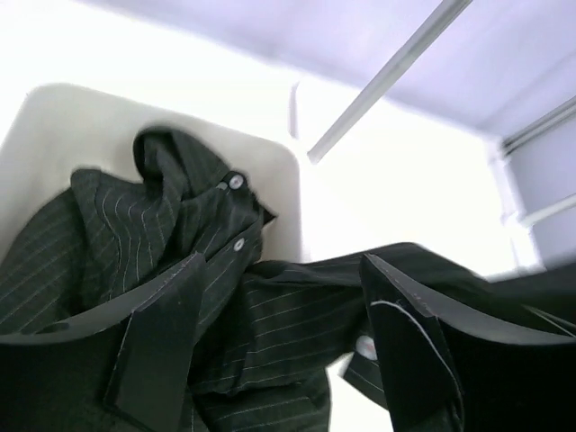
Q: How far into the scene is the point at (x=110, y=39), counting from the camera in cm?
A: 55.5 cm
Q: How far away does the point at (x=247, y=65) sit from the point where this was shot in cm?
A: 65.9 cm
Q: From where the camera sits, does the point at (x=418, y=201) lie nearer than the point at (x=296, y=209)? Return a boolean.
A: false
